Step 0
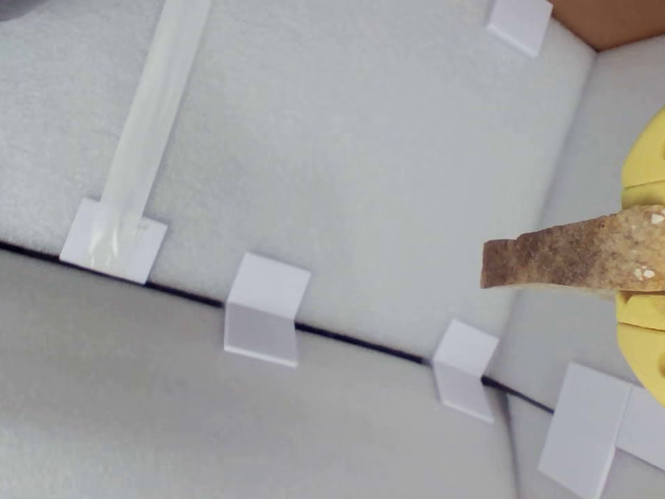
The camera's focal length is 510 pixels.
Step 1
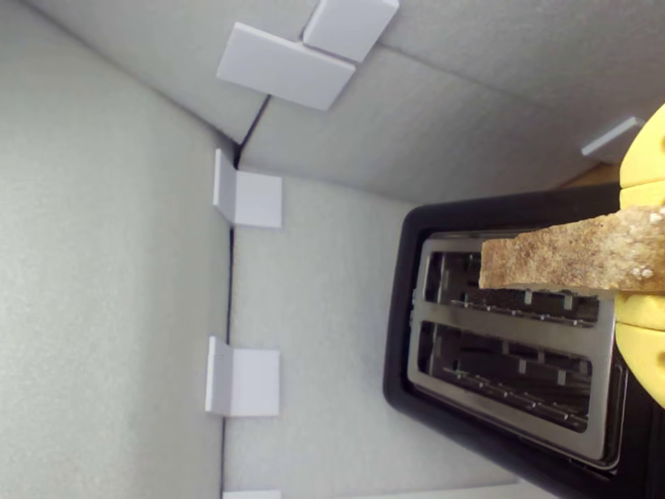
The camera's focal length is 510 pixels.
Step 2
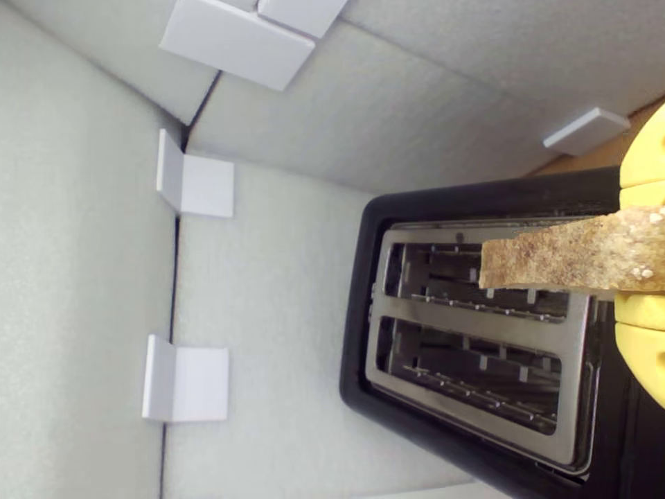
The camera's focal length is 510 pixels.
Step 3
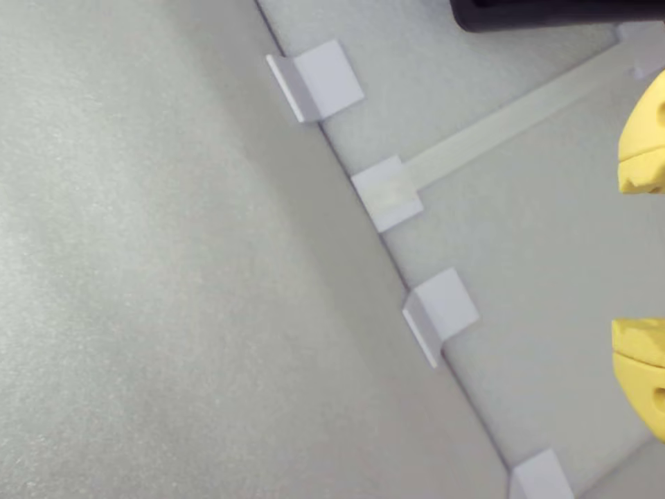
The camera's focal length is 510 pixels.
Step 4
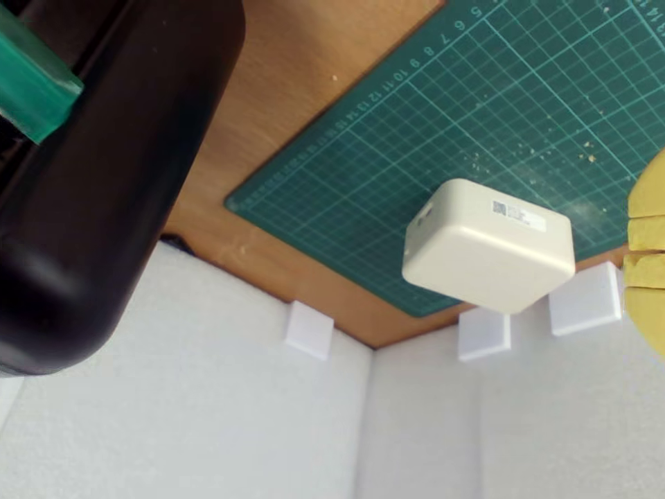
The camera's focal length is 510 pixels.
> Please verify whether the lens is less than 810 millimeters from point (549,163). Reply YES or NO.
YES
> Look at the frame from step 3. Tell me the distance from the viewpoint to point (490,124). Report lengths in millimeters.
618 millimeters
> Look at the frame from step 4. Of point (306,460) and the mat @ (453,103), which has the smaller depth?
the mat @ (453,103)
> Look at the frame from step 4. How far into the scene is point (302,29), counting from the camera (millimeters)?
398 millimeters
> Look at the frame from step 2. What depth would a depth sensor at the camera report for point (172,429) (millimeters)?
525 millimeters
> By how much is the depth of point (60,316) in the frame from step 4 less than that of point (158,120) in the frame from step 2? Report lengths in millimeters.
387 millimeters
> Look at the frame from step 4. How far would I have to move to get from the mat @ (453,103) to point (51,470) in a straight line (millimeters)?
512 millimeters
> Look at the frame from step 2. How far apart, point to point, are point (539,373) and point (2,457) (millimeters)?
430 millimeters
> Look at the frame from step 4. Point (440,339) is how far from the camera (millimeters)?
720 millimeters
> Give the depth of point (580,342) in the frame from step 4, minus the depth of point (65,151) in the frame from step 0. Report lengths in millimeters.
95 millimeters
